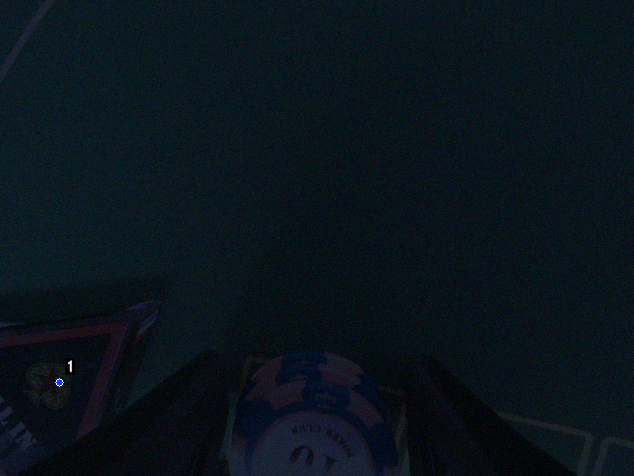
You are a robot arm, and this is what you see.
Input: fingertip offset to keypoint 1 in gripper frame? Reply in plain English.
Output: 0.064 meters left, 0.001 meters down and 0.003 meters back in the gripper frame.
